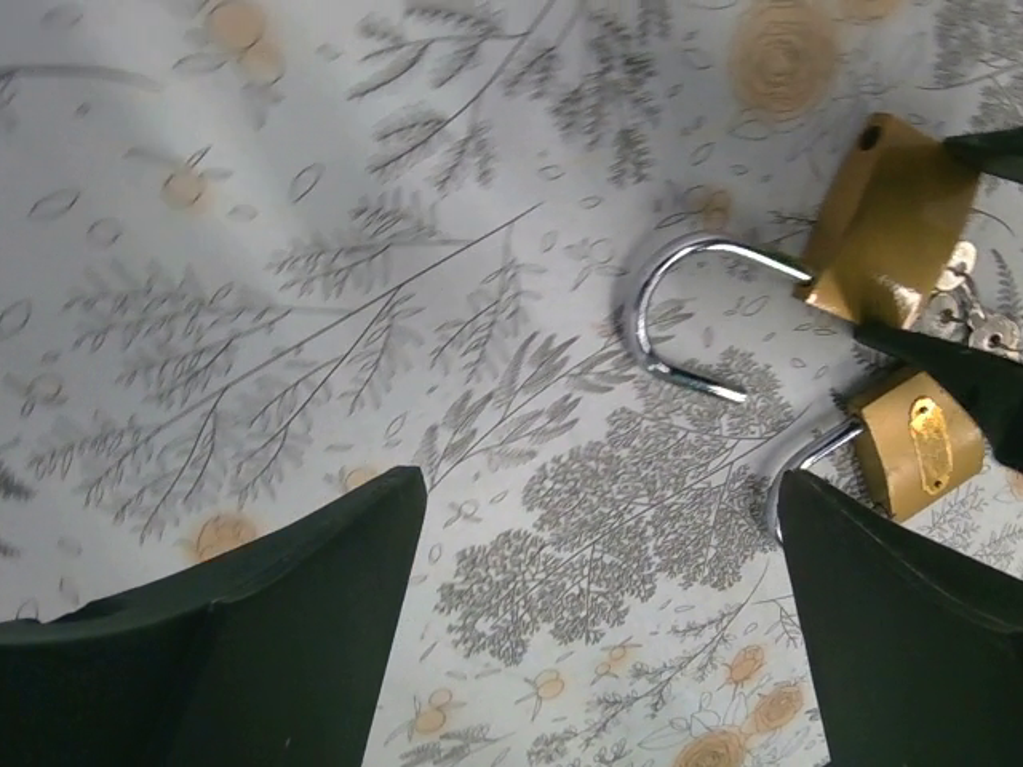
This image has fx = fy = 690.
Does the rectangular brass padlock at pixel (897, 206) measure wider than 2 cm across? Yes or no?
Yes

